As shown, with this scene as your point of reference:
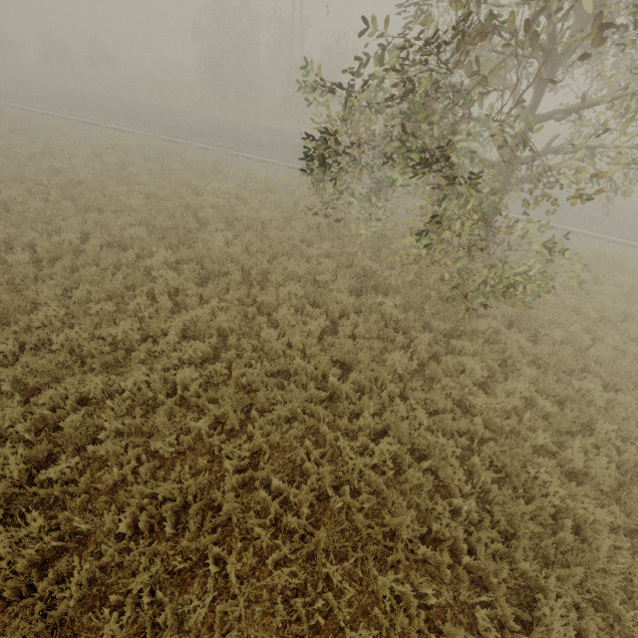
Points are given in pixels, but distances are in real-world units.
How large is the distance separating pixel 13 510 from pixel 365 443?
518 centimetres

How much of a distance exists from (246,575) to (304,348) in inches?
164

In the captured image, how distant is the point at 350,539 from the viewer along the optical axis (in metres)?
4.67

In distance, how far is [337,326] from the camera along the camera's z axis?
8086mm

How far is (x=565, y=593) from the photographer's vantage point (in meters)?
4.28

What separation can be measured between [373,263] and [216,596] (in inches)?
324

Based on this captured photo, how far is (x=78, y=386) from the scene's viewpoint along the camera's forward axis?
5699 millimetres

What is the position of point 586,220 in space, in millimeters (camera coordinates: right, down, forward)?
(12029, -4413, 14336)

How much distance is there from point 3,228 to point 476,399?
1241 cm

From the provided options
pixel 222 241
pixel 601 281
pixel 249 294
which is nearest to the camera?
pixel 249 294

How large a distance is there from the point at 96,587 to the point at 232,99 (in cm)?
3289

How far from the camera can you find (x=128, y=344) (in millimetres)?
6754

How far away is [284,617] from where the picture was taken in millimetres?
3889

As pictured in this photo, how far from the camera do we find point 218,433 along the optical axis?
5.59m

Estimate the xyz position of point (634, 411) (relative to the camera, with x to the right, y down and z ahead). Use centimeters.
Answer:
(649, 190, 656)

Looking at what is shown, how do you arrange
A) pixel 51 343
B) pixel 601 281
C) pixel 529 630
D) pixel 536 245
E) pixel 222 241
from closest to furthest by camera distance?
1. pixel 529 630
2. pixel 536 245
3. pixel 51 343
4. pixel 222 241
5. pixel 601 281

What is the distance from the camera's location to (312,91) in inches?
201

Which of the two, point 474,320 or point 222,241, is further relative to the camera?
point 222,241

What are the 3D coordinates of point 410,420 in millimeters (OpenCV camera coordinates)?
(1722, 1911, 6023)

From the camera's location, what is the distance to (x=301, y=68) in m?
5.35

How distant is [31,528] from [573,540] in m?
7.44

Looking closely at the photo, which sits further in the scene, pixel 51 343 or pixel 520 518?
pixel 51 343

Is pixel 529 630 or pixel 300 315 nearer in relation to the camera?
pixel 529 630
